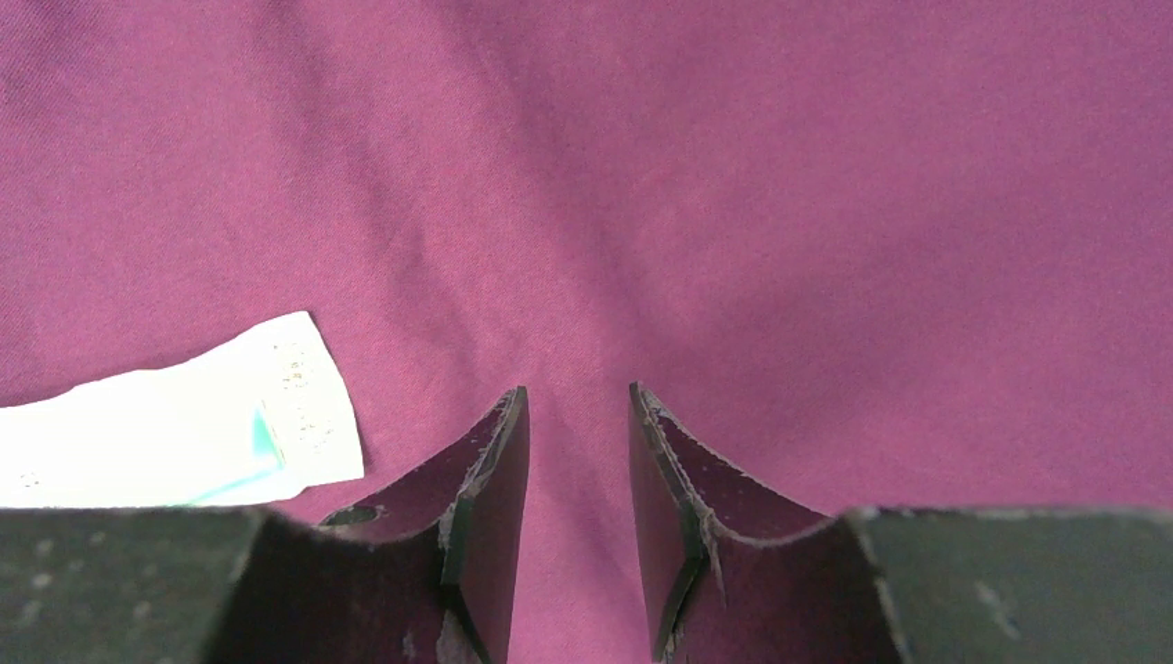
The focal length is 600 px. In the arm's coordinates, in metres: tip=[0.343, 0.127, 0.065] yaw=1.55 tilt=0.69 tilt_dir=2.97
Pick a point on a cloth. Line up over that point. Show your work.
Cloth: at (804, 210)
Where the gripper would land: (558, 350)
Error right in the image ≈ 0.083 m
Error up in the image ≈ 0.047 m
Image right, in the arm's axes = (cos(yaw), sin(yaw)) = (cos(1.55), sin(1.55)) = (0.021, 1.000)
Image up, in the arm's axes = (-sin(yaw), cos(yaw)) = (-1.000, 0.021)
Move = error right · image right + error up · image up = 0.083 · (0.021, 1.000) + 0.047 · (-1.000, 0.021) = (-0.045, 0.084) m
Goal = tip + move = (0.343, 0.127) + (-0.045, 0.084) = (0.298, 0.211) m
Distance to move = √((-0.045)² + 0.084²) = 0.095 m
Already lined up (within 0.02 m)? 0.095 ≥ 0.02, so no
